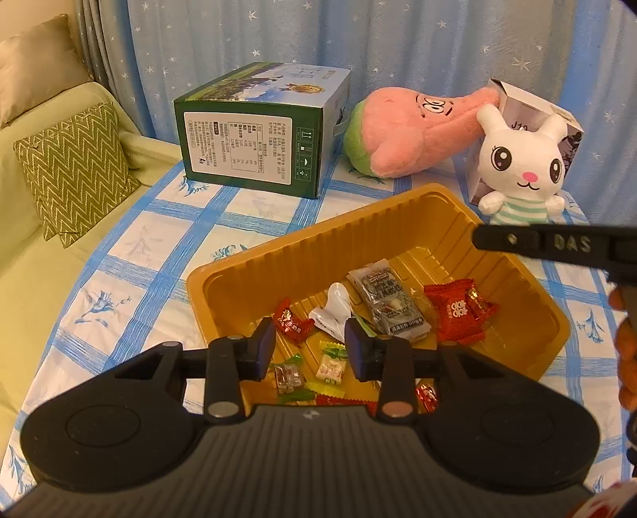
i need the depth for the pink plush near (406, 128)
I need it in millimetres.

356 mm

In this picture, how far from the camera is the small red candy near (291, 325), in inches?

9.8 in

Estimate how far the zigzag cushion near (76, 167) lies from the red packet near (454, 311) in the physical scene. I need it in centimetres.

106.1 cm

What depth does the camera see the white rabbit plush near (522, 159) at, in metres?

0.269 m

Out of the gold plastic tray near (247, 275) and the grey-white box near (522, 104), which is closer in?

The gold plastic tray

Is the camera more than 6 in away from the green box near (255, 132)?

Yep

